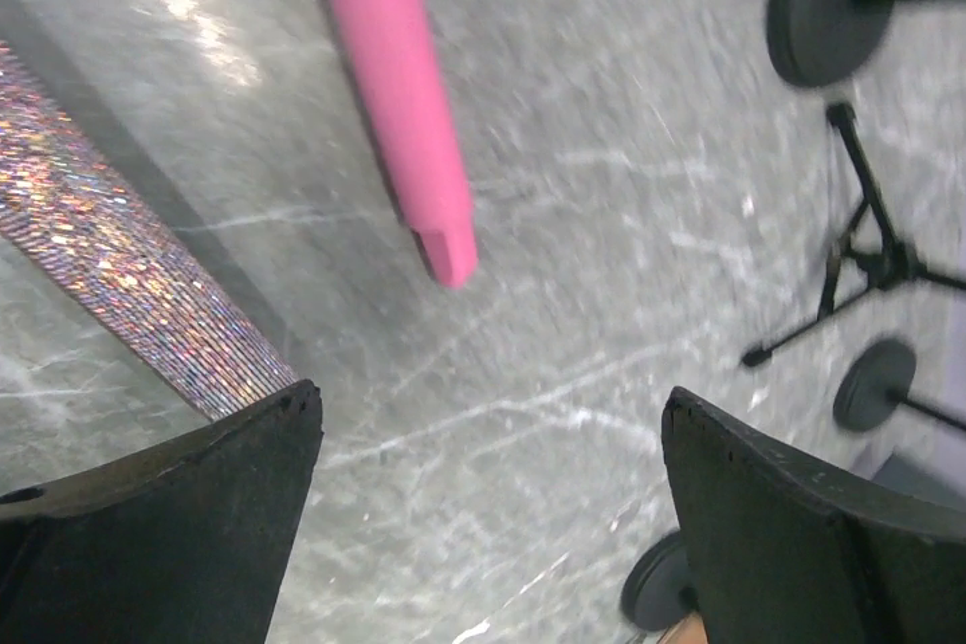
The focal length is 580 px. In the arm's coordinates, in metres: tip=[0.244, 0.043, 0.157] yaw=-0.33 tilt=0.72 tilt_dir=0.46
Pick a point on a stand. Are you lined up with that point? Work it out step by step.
Stand: pixel (890, 264)
Where the gripper would land if lowered vertically: (333, 256)
Gap right in the picture ≈ 0.357 m
Gap up in the picture ≈ -0.039 m
Picture right, in the arm's axes = (cos(yaw), sin(yaw)) = (cos(-0.33), sin(-0.33)) = (0.946, -0.324)
Picture up, in the arm's axes = (-sin(yaw), cos(yaw)) = (0.324, 0.946)
Move = gap right * picture right + gap up * picture up = 0.357 * (0.946, -0.324) + (-0.039) * (0.324, 0.946) = (0.325, -0.153) m
Target = tip + move = (0.244, 0.043) + (0.325, -0.153) = (0.569, -0.110) m
Length of the move = sqrt(0.325^2 + (-0.153)^2) = 0.359 m
Lined up (within 0.02 m)? 0.359 >= 0.02, so no
